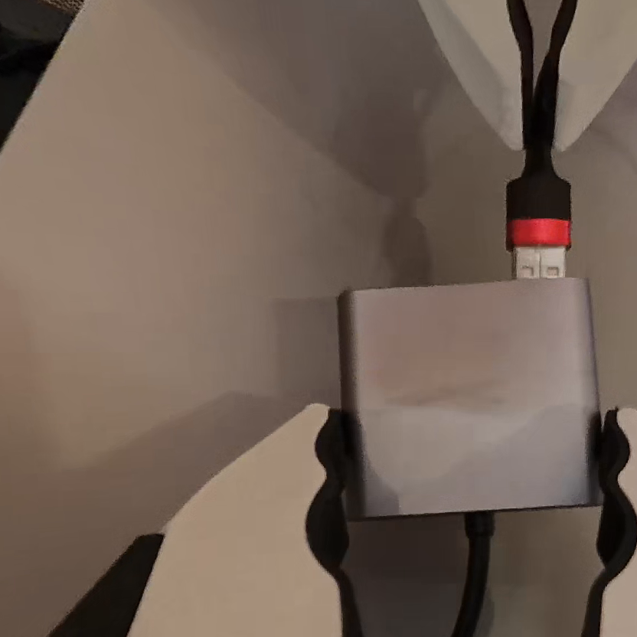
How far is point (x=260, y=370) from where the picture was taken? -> The camera sees point (x=260, y=370) at a depth of 178 millimetres.
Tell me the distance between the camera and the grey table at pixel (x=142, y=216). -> Measured from the camera, the grey table at pixel (x=142, y=216) is 192 millimetres away.
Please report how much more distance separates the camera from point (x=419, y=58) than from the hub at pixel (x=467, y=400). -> The camera's distance to point (x=419, y=58) is greater than its distance to the hub at pixel (x=467, y=400) by 100 millimetres.
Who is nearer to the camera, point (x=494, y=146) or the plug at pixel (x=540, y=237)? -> Checking point (x=494, y=146) against the plug at pixel (x=540, y=237), the one with less depth is the plug at pixel (x=540, y=237).
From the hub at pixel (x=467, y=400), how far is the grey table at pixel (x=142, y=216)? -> The real-world distance between the hub at pixel (x=467, y=400) and the grey table at pixel (x=142, y=216) is approximately 105 millimetres.
